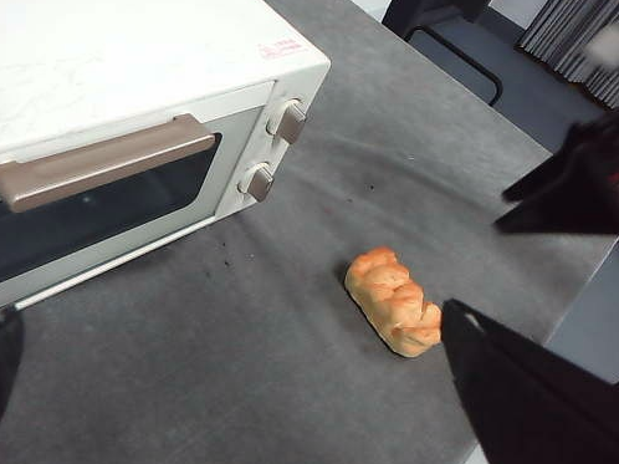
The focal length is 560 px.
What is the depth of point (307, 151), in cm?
70.5
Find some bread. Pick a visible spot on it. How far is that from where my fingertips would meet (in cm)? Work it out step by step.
Where the fingertips would meet: at (238, 319), depth ≈ 12.3 cm
Bread: at (395, 301), depth ≈ 51.4 cm
Ahead = object depth − fingertip depth = 51.4 − 12.3 = 39.1 cm
Right of the fingertips ≈ 14.6 cm
Down from the fingertips ≈ 7.8 cm
Straight-line distance = √(ahead² + right² + down²) = √(39.1² + 14.6² + 7.8²) = 42.5 cm
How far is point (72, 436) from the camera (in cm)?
39.4
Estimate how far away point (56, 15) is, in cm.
37.4
